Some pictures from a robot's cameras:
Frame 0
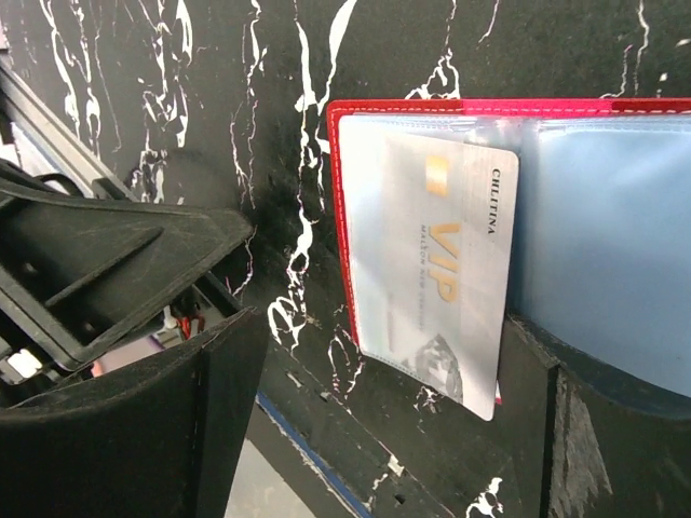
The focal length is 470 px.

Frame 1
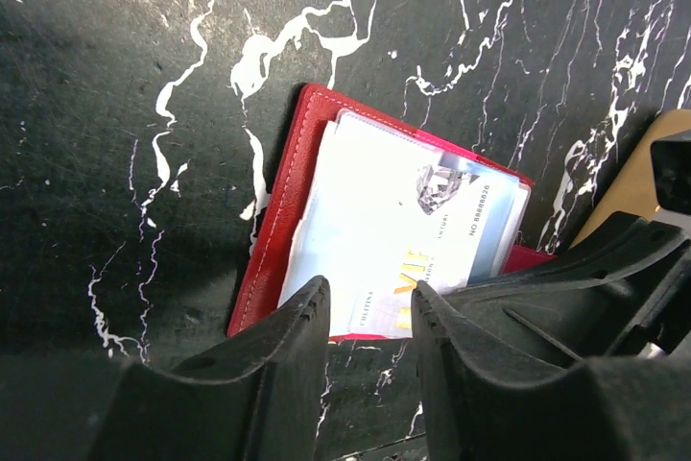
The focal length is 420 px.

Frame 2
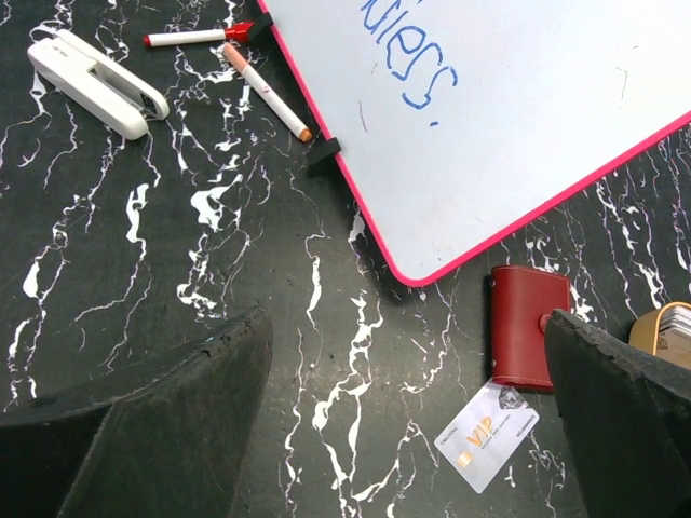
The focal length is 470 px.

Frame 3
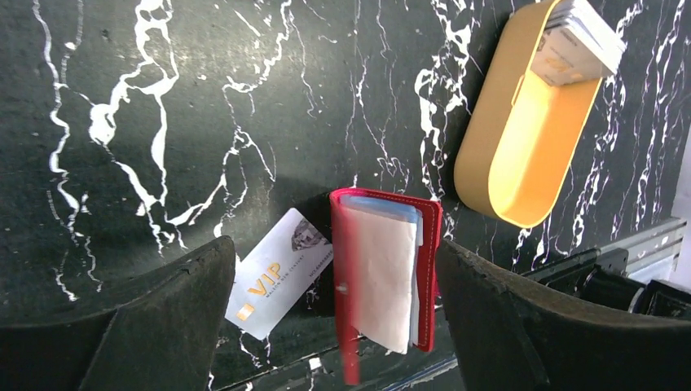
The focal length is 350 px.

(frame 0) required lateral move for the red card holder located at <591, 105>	Right
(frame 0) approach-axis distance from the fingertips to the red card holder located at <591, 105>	0.9 inches
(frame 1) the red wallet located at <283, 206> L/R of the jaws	Left
